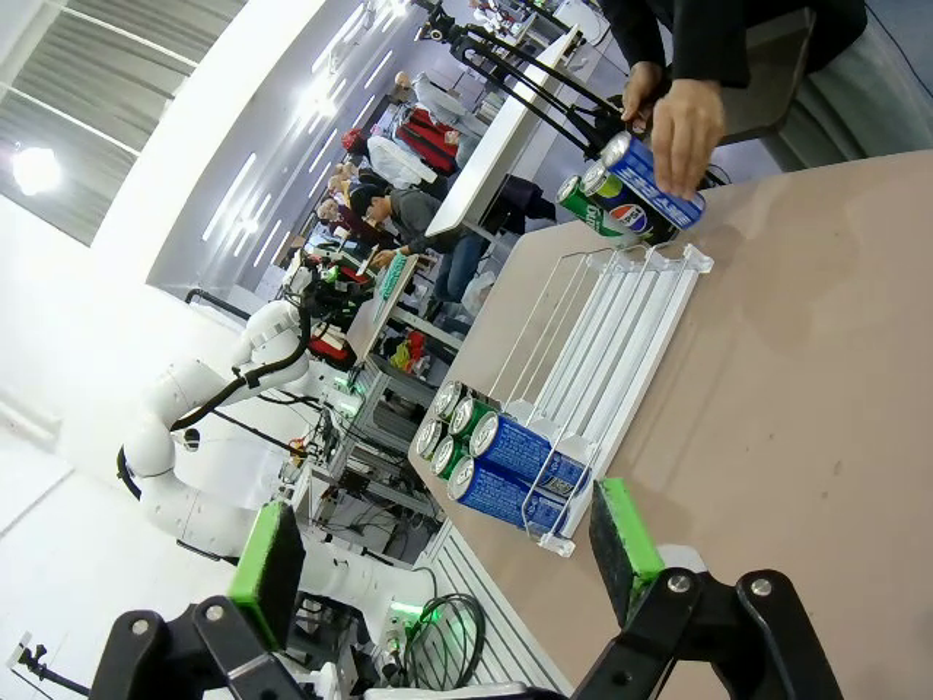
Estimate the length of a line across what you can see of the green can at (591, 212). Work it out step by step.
Actual size ≈ 10.6 cm
Edge pixels: (563, 183), (615, 237)
Apparent size = √((615 - 563)² + (237 - 183)²) = 75 px
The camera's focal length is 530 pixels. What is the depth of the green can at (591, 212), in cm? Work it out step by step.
Distance = focal length × actual size / apparent size = 530 × 10.6 / 75 = 74.9 cm
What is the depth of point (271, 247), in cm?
495.9
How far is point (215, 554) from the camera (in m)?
0.935
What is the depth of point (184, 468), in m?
2.885
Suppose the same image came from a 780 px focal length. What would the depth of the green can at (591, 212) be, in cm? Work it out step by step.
Distance = focal length × actual size / apparent size = 780 × 10.6 / 75 = 110.2 cm
